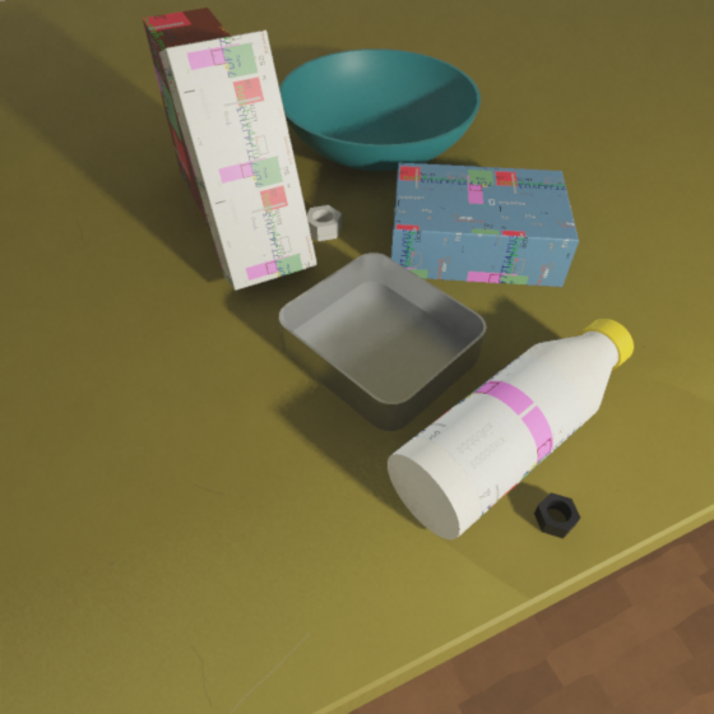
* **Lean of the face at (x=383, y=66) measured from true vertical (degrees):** 26
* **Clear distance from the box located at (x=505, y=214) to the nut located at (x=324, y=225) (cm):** 4
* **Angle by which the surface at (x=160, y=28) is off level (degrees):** 1
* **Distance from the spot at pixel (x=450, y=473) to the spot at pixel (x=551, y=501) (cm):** 7
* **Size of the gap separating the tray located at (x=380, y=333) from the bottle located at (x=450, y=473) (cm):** 2
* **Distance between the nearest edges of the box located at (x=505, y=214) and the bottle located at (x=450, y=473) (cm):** 6
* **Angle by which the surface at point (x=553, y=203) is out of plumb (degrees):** 90
